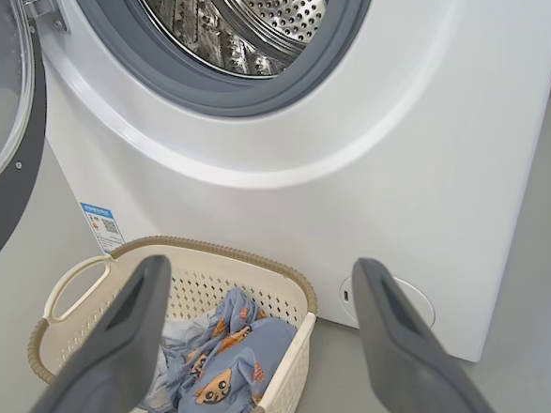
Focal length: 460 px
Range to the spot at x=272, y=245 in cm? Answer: Roughly 54.1 cm from the viewpoint.
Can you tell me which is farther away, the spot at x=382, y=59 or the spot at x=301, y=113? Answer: That's the spot at x=301, y=113.
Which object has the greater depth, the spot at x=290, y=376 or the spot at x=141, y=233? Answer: I'd go with the spot at x=141, y=233.
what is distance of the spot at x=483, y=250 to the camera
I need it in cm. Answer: It's 41.6 cm away.
